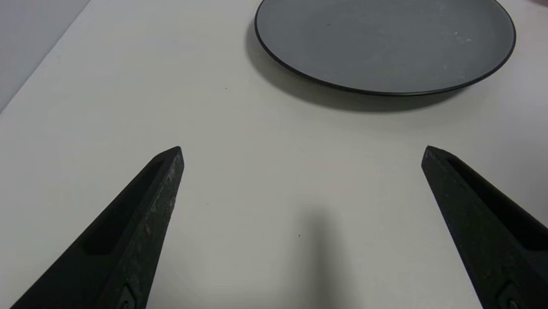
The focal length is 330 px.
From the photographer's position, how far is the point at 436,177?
0.111 m

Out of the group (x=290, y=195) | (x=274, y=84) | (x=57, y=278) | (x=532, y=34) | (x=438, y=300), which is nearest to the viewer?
(x=57, y=278)

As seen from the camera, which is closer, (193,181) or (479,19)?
(193,181)

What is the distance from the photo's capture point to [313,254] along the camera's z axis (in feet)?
0.604

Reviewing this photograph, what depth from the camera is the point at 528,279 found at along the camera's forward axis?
0.227 ft

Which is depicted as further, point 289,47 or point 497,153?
point 289,47

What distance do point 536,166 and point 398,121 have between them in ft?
0.296

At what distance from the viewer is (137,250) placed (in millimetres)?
79

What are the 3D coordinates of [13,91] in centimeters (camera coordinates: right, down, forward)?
(-22.9, -5.5, 28.6)

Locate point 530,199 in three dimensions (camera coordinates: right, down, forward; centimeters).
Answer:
(15.6, 2.8, 19.8)

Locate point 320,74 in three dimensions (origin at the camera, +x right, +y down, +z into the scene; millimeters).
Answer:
(37, -65, 269)

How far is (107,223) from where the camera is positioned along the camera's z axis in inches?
3.20

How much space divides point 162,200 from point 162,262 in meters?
0.105

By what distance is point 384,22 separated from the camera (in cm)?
32.0

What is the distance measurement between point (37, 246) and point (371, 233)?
7.93 inches

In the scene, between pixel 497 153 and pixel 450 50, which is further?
pixel 450 50

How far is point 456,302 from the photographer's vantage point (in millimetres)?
164

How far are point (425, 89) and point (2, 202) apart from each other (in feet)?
1.032

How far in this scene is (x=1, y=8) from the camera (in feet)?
0.893

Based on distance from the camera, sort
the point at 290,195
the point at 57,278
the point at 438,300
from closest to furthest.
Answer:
the point at 57,278 → the point at 438,300 → the point at 290,195

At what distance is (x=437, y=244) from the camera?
184 mm

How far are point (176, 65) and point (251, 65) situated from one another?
70mm

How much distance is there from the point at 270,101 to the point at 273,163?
63 millimetres
